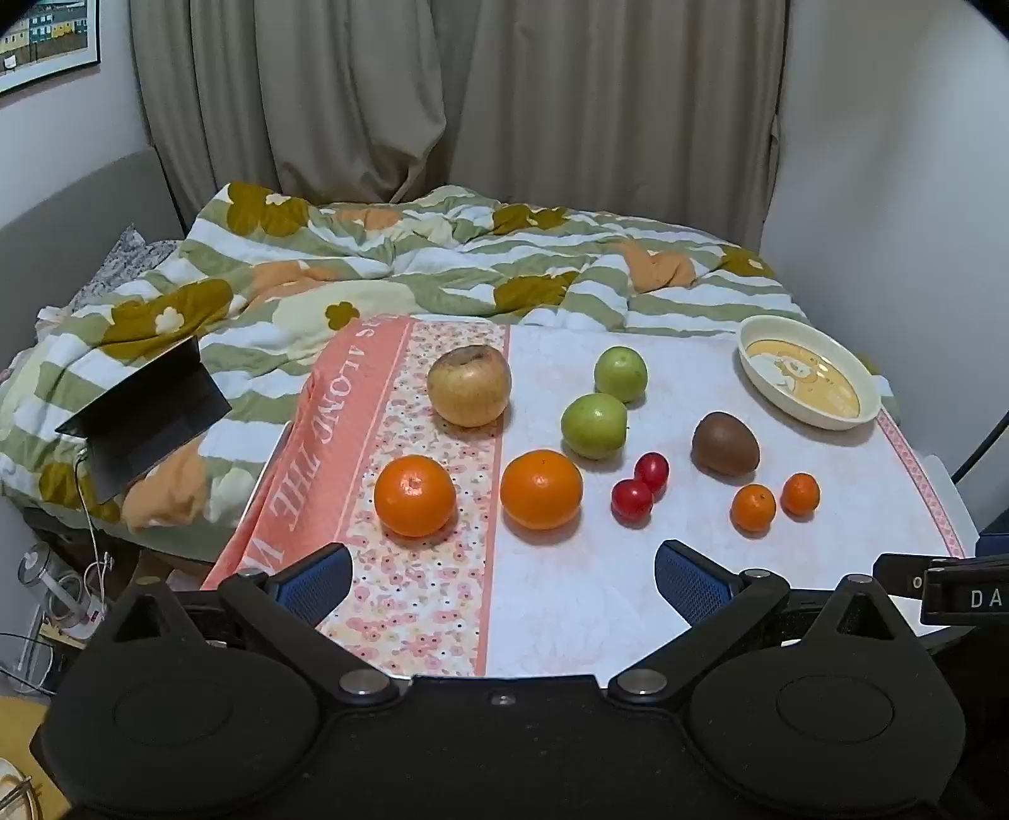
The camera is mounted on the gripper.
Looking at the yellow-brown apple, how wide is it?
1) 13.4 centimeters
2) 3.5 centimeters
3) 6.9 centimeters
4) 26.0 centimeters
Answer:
3
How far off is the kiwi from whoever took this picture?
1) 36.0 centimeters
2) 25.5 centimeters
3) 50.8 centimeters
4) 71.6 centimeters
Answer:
1
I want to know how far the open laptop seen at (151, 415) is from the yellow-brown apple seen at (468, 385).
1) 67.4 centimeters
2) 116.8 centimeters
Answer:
1
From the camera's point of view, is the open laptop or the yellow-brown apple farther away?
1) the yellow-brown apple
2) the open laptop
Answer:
2
